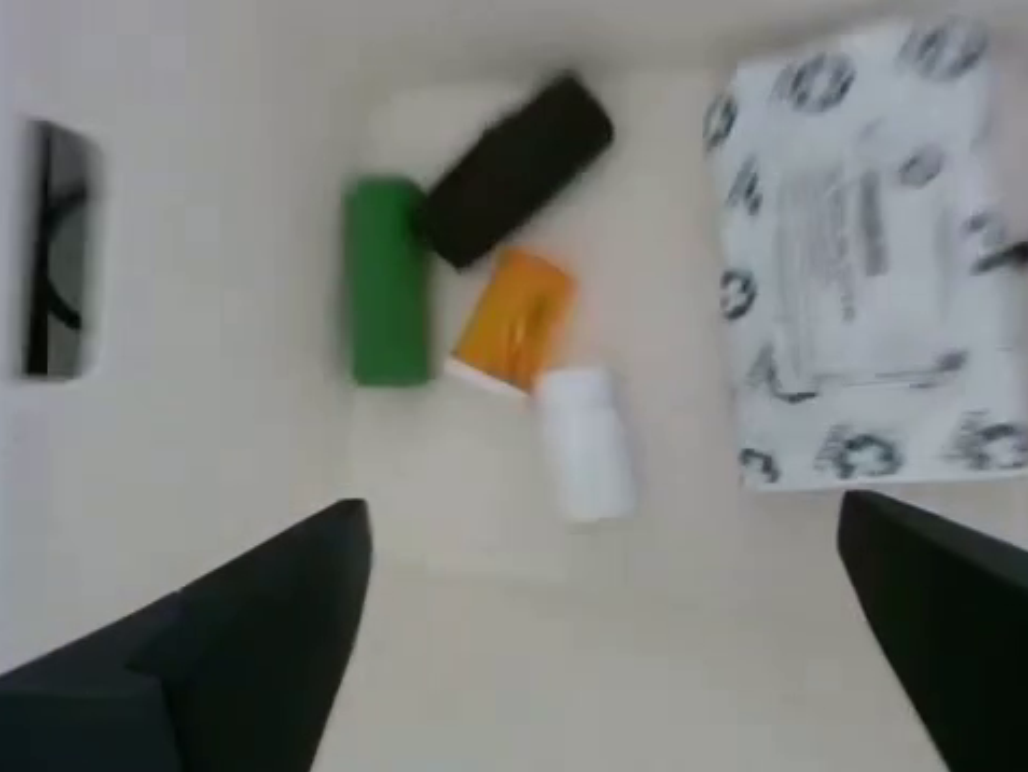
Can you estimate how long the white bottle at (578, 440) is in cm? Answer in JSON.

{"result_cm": 8}

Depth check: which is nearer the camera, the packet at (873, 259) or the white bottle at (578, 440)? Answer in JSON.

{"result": "packet"}

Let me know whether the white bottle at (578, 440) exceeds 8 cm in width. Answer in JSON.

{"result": false}

